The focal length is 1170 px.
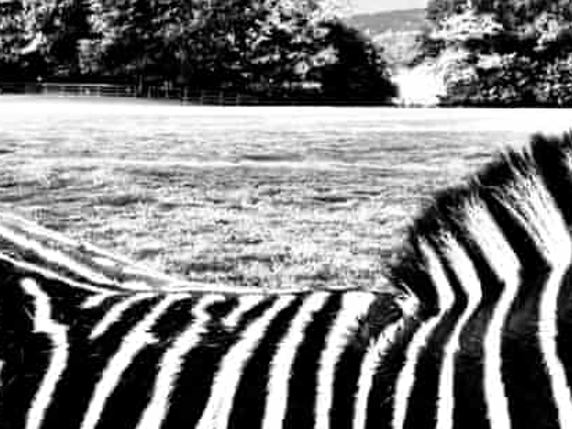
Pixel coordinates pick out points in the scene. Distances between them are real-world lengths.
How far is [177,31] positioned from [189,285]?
7546 centimetres

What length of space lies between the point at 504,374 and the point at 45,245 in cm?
175

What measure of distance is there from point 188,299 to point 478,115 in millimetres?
51770

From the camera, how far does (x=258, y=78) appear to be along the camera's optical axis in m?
78.4

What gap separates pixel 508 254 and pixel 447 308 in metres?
0.17

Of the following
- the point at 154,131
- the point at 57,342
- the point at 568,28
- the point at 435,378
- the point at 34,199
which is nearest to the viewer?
the point at 435,378

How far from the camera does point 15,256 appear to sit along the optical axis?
3.25 metres

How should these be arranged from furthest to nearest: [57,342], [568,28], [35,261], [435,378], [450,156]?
[568,28] > [450,156] > [35,261] > [57,342] > [435,378]

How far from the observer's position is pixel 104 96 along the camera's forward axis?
73.2 metres

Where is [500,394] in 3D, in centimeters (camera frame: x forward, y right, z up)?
(214, 39, -33)

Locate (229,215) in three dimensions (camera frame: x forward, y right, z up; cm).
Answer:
(1721, -82, -2)

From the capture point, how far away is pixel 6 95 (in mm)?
76052

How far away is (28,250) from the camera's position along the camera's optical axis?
3345 millimetres

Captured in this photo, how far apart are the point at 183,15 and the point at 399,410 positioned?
3100 inches

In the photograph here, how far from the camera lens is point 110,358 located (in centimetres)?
263

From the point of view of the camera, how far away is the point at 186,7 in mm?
79641

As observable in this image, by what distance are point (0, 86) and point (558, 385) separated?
8038cm

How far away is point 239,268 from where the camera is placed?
13.0 meters

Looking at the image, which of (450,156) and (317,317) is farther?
(450,156)

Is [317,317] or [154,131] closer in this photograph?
[317,317]

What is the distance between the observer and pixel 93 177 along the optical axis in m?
21.9

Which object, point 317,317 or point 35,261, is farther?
point 35,261

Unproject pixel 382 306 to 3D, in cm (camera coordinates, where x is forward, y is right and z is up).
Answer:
(254, 21, -20)
